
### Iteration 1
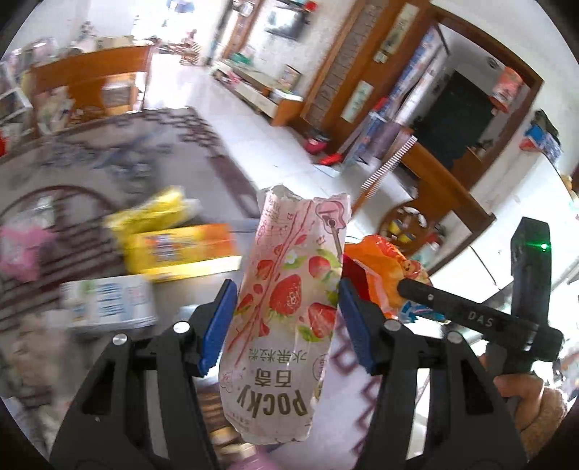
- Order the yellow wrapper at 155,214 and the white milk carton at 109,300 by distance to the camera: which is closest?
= white milk carton
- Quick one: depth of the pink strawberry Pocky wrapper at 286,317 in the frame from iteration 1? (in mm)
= 106

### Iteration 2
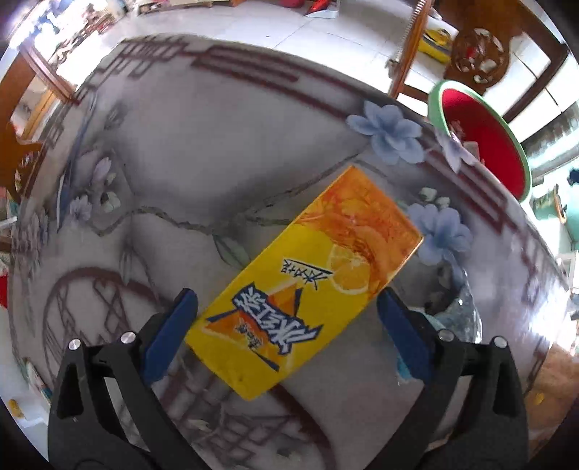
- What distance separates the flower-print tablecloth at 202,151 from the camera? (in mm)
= 156
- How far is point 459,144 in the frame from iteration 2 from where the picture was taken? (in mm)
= 148
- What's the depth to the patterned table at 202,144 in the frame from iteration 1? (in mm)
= 448
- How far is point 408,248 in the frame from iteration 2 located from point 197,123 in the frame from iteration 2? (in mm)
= 178
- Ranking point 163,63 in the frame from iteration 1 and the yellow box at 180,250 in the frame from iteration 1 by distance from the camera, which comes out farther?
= point 163,63 in the frame from iteration 1
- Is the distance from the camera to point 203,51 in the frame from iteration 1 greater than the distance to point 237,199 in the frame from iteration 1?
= yes
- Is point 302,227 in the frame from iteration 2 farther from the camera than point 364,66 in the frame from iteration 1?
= no
